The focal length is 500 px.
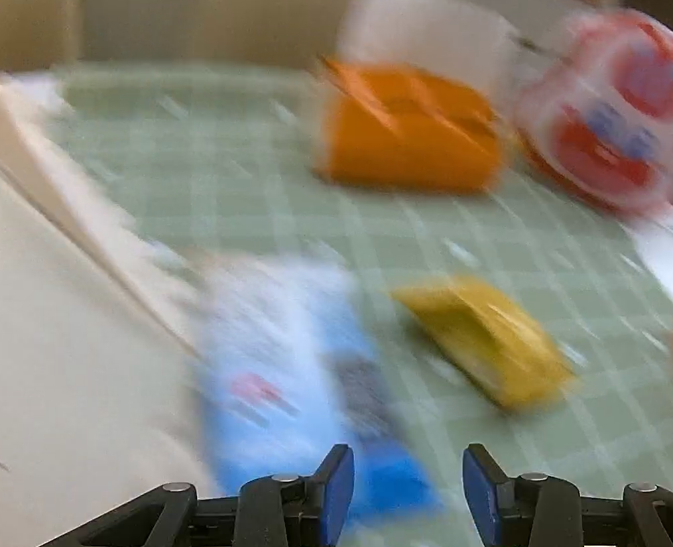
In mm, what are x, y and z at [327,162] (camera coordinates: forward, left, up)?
(367, 8, 83)

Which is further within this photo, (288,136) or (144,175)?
(288,136)

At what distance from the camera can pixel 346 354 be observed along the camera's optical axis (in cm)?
23.7

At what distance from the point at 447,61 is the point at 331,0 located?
0.568m

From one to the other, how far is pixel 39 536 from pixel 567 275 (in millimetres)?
381

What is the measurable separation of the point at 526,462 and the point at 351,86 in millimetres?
279

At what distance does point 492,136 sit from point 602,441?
0.261 m

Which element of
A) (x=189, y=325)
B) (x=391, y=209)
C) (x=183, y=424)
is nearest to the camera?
(x=183, y=424)

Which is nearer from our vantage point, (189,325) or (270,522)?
(270,522)

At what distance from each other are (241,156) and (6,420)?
28.9 cm

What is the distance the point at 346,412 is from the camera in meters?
0.213

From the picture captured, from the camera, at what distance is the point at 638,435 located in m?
0.259

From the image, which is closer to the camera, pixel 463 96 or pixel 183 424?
pixel 183 424

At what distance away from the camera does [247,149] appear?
38.7 centimetres

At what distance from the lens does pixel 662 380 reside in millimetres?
301

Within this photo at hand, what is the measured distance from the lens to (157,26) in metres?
0.997

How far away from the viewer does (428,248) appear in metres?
0.344

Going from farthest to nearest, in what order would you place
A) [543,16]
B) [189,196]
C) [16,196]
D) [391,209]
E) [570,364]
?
[543,16]
[391,209]
[189,196]
[570,364]
[16,196]

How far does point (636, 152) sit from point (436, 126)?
0.229 meters

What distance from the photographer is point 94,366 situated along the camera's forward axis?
0.533 feet

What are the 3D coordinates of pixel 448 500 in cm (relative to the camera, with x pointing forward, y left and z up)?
(20.7, -5.0, -10.4)

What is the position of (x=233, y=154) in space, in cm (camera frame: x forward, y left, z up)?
(37.8, 8.2, 9.4)

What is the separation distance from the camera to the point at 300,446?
7.65 inches
